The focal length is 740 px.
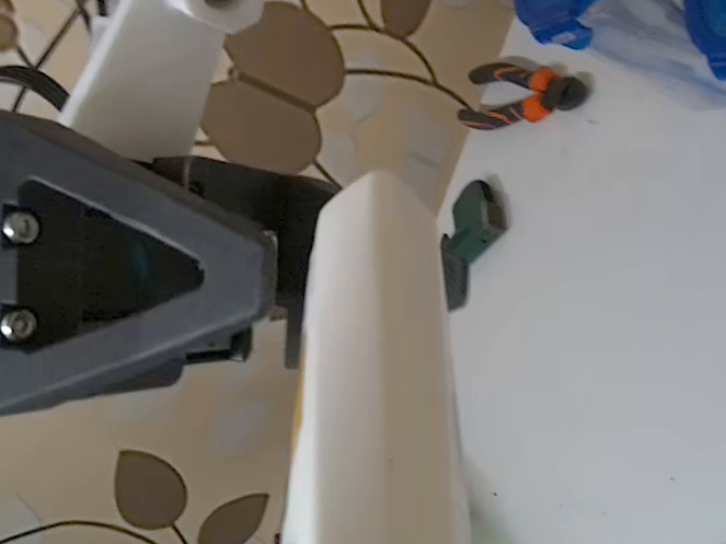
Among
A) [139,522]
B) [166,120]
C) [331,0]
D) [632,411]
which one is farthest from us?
[139,522]

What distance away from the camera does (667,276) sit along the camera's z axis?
1.482 ft

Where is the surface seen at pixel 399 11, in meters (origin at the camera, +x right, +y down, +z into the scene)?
(0.036, -0.232, 0.716)

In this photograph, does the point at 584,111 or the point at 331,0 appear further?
the point at 331,0

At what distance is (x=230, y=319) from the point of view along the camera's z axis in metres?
0.16

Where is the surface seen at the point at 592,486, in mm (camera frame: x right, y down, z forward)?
(146, 127, 459)

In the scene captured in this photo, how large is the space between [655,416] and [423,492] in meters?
0.39

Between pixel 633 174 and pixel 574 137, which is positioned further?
pixel 574 137

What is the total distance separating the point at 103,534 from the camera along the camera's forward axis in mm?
772

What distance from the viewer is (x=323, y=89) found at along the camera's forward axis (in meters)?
0.71

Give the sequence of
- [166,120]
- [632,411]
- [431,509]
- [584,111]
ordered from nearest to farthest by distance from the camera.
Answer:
1. [431,509]
2. [166,120]
3. [632,411]
4. [584,111]

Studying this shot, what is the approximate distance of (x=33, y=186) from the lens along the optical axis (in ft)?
0.57

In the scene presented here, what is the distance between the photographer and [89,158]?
0.554ft

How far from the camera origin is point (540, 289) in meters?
0.55

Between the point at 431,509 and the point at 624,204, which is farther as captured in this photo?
the point at 624,204

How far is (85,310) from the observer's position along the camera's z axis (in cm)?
18.0

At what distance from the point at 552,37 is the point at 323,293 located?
32.0 centimetres

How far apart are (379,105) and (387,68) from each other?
3.4cm

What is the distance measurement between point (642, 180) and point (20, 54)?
49.4 centimetres

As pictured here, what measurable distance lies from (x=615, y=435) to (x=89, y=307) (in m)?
0.37

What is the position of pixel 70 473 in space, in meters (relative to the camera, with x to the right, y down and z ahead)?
(-0.295, 0.192, 0.740)

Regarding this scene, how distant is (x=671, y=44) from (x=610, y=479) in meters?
0.24

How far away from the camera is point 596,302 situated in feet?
1.63
